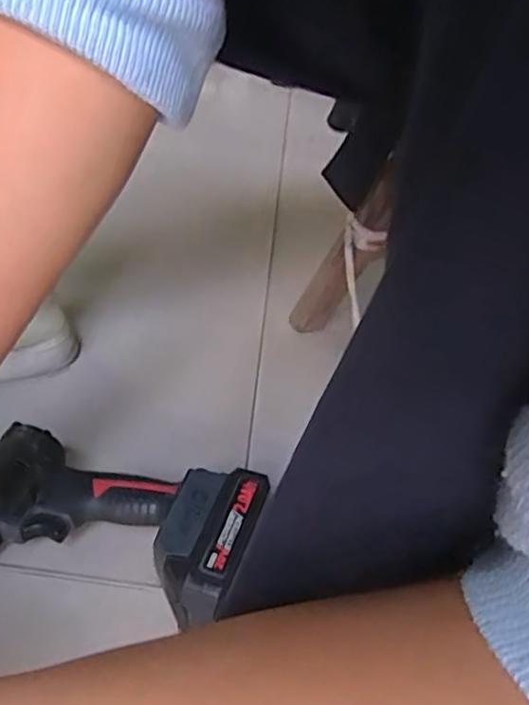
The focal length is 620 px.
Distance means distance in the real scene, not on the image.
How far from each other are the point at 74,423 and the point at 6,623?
209mm

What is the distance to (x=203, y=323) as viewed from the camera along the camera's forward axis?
737 millimetres

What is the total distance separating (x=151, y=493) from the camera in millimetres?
443

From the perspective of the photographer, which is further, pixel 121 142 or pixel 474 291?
pixel 121 142

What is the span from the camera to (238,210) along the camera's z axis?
933 mm

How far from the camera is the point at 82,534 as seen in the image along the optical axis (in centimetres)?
45.6

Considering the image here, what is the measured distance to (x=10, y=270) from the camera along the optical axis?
294 millimetres

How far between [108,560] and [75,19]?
13.24 inches

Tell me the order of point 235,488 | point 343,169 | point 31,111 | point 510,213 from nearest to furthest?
1. point 510,213
2. point 31,111
3. point 343,169
4. point 235,488

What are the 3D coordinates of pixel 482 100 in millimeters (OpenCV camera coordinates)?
(50, -56, 167)

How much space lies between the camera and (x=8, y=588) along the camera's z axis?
423 millimetres

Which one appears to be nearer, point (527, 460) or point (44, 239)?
point (527, 460)

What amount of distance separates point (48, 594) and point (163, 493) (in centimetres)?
11.6

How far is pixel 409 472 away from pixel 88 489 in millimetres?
345

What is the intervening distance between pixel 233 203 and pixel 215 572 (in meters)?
0.658

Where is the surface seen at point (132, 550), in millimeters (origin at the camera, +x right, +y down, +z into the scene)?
(-103, 153, 453)

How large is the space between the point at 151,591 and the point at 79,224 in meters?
0.267

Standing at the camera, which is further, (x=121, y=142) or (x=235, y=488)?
(x=235, y=488)

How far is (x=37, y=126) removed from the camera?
289mm

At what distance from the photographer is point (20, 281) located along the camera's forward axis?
29.9 cm

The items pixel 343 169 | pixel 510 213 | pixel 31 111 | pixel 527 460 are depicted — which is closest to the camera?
pixel 527 460

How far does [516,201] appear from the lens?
155mm

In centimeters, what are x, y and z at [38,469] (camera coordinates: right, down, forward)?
(-17.1, 8.9, 45.0)
